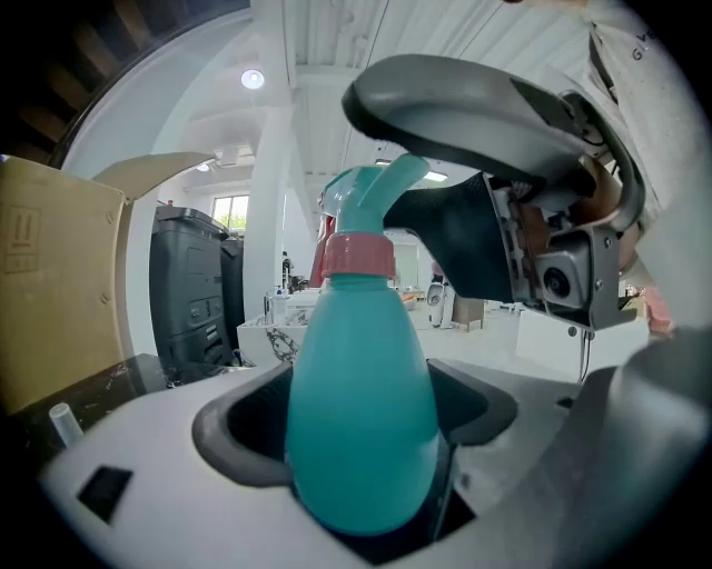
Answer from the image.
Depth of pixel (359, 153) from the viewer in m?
2.14 meters
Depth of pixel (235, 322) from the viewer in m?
1.04 meters
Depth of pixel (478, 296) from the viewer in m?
0.10 meters
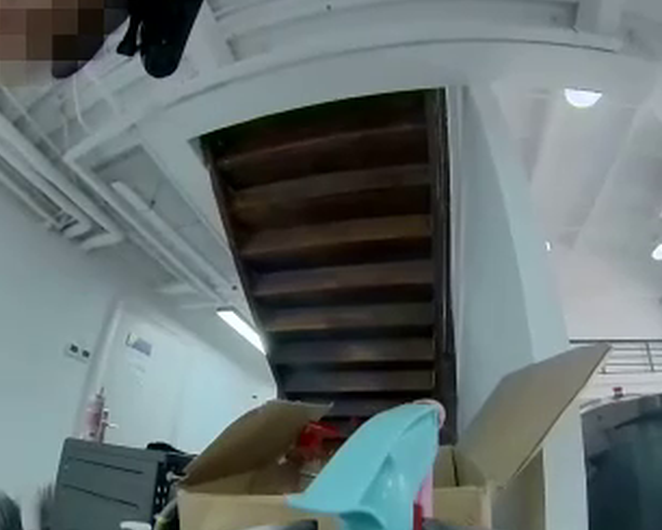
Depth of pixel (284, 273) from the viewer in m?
2.13 meters
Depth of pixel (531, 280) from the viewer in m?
0.73 meters
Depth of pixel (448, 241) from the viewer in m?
1.82 meters
